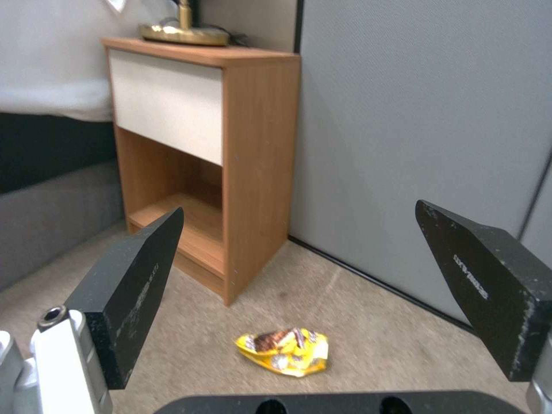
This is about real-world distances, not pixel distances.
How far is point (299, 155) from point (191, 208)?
0.355 meters

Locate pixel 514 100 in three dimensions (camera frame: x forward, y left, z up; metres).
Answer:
(0.534, -0.456, 0.154)

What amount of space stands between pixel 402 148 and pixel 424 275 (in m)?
0.256

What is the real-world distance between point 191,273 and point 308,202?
369mm

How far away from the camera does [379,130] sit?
2.243ft

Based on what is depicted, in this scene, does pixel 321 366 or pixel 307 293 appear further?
pixel 307 293

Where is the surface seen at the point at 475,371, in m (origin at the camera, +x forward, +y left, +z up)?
(0.593, -0.423, -0.263)

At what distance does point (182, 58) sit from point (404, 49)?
46.9 centimetres

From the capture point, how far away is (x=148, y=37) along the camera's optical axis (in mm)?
685

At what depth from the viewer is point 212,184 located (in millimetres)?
1001

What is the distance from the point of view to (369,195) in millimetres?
741

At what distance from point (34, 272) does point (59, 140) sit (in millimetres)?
261

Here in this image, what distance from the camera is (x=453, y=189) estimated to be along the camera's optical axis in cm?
63.0

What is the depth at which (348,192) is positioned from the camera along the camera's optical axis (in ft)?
2.525

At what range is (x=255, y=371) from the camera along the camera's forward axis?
55.5cm

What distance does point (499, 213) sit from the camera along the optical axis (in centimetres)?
59.4

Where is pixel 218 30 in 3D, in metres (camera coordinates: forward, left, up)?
(0.709, 0.152, 0.338)

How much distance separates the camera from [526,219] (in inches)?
22.52

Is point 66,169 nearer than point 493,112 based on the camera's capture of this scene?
No

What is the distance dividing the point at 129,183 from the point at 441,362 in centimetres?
86.2

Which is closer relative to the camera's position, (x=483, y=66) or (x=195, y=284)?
(x=483, y=66)
